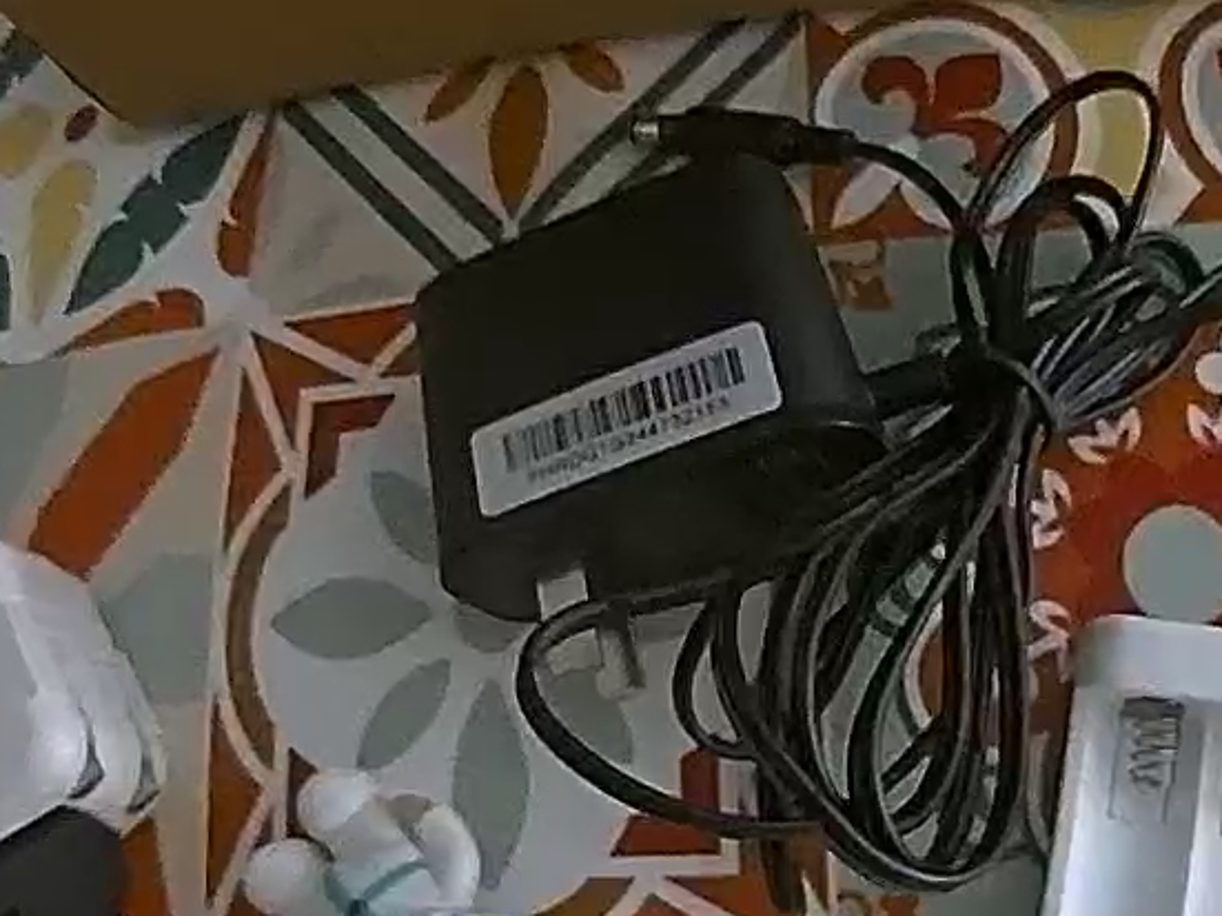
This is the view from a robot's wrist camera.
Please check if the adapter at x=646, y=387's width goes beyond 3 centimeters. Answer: yes
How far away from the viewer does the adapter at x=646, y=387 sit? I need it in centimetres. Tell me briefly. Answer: It's 15.4 centimeters away.
